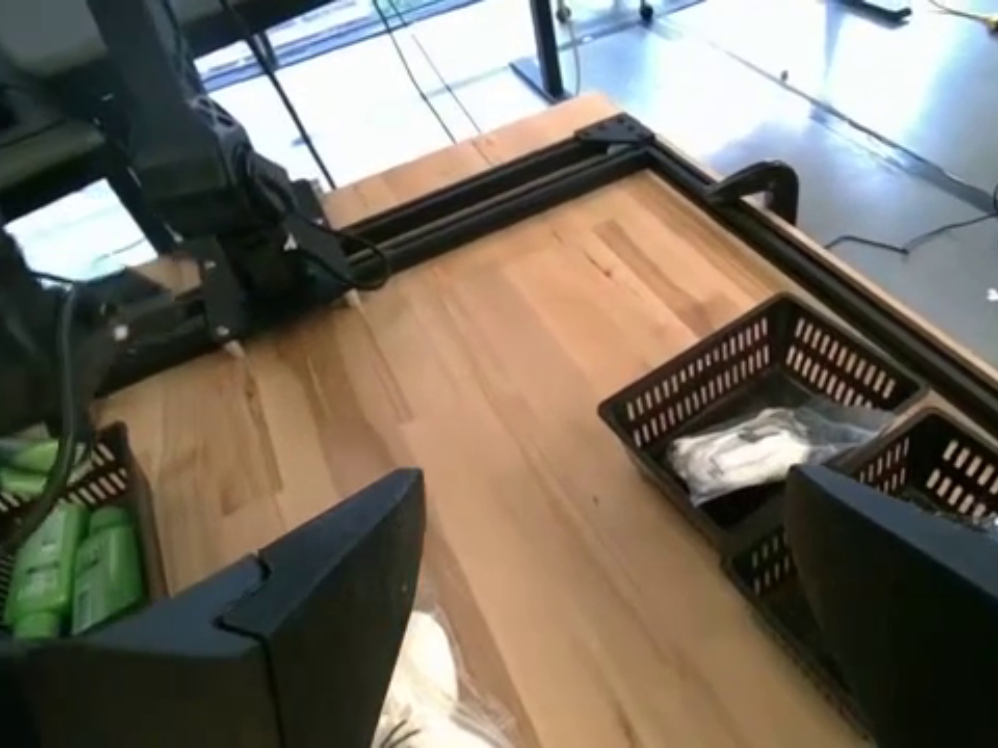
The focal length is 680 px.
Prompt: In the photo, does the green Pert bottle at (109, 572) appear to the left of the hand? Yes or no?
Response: yes

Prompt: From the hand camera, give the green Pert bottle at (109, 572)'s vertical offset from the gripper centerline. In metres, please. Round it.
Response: Target offset 0.19 m down.

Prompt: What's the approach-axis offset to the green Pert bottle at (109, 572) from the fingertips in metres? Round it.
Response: About 0.23 m.

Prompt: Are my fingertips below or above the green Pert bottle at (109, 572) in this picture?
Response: The fingertips appear above the green Pert bottle at (109, 572) in the picture.

